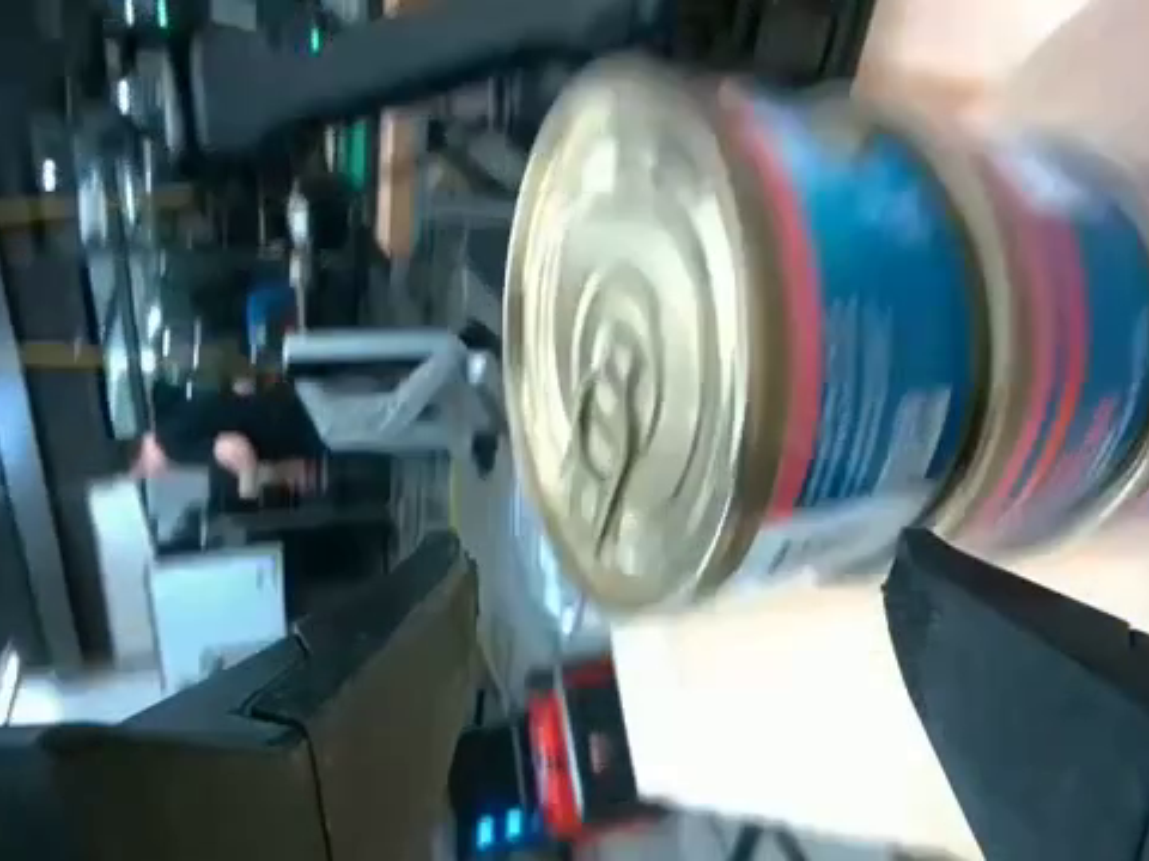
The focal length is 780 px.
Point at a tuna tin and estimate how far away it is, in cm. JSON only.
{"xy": [748, 333], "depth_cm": 9.5}
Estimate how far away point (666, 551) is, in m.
0.11
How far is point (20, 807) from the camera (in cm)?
3.6
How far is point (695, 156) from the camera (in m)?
0.10
